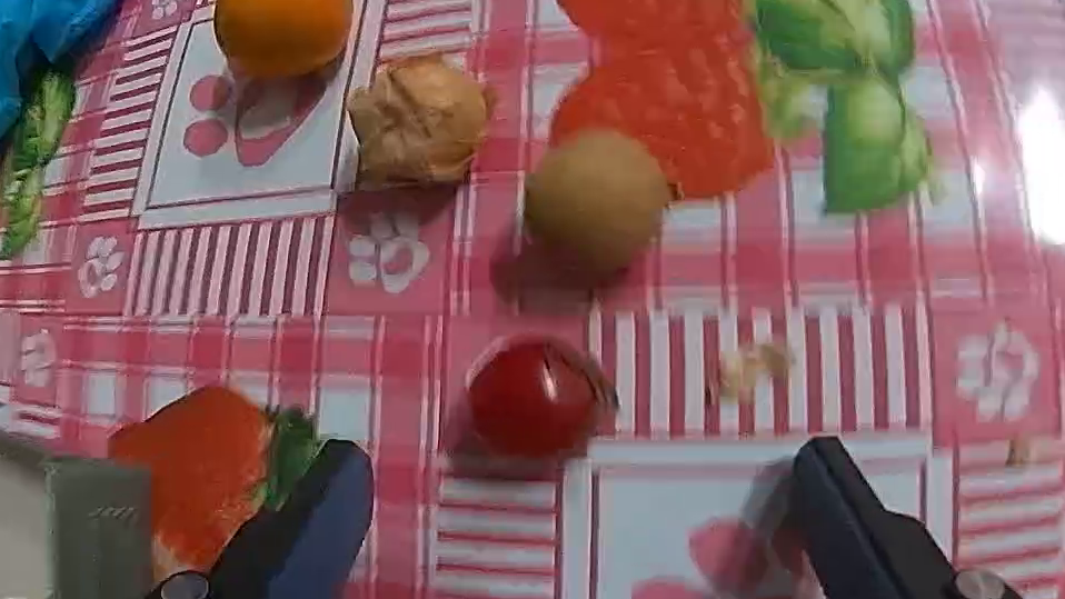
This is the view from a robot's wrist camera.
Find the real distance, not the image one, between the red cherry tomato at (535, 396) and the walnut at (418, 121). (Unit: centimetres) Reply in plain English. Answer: Measured in 3D, the distance from the red cherry tomato at (535, 396) to the walnut at (418, 121) is 5.7 centimetres.
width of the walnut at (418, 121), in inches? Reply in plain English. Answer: The estimated width of the walnut at (418, 121) is 1.1 inches.
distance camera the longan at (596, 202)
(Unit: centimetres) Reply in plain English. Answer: In this image, the depth of the longan at (596, 202) is roughly 11.8 centimetres.
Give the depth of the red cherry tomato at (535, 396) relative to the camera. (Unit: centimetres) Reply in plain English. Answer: The z-distance from the camera to the red cherry tomato at (535, 396) is 11.3 centimetres.
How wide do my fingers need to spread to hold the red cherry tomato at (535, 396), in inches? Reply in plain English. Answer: The width of the red cherry tomato at (535, 396) is 0.9 inches.
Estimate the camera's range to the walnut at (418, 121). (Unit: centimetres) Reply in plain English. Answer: The distance between the lens and the walnut at (418, 121) is 12.7 centimetres.
